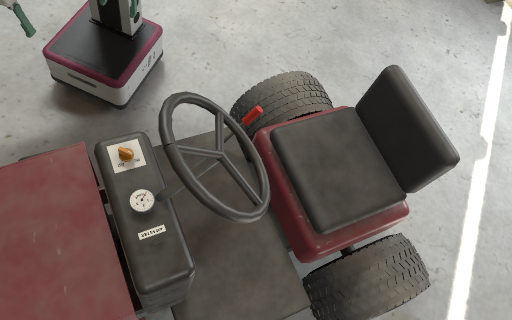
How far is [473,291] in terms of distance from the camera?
1873 millimetres

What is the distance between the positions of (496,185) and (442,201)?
15.38 inches

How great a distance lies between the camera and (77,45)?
1.732 metres

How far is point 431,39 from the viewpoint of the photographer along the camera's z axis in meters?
2.630

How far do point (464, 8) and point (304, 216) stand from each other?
245.7 centimetres

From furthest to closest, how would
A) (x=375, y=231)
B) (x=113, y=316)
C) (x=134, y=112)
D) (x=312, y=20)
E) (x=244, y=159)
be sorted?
(x=312, y=20), (x=134, y=112), (x=244, y=159), (x=375, y=231), (x=113, y=316)

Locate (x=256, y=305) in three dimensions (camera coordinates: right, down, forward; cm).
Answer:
(0.2, 49.1, 131.8)

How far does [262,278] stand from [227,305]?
15.1cm

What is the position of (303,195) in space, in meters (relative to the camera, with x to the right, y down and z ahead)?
(0.152, 0.113, 1.248)

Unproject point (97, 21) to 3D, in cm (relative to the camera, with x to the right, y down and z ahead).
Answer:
(-72.8, -63.6, 179.3)

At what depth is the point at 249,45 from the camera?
7.435 ft

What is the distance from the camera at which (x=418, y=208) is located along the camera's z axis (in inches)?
79.36

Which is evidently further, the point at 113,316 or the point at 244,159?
the point at 244,159

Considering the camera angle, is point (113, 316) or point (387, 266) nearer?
point (113, 316)

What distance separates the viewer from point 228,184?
4.896 feet

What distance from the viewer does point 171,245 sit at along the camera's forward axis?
2.900 ft

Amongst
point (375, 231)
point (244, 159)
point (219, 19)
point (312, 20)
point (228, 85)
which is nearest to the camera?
point (375, 231)

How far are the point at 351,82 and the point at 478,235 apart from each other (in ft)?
3.510

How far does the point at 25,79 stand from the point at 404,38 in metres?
2.239

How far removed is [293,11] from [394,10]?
0.751m

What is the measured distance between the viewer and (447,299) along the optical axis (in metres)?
1.827

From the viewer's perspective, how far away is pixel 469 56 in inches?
103.74

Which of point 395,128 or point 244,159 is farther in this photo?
point 244,159
